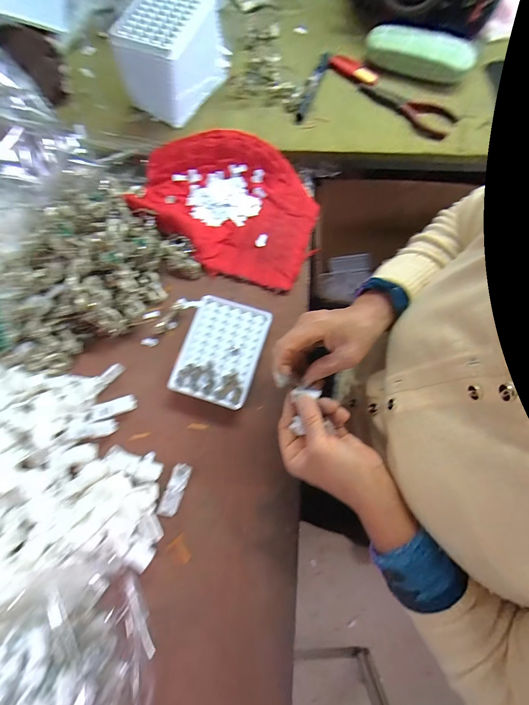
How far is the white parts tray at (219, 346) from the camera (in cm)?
42.1
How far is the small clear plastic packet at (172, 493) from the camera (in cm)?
38.3
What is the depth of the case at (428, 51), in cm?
49.2
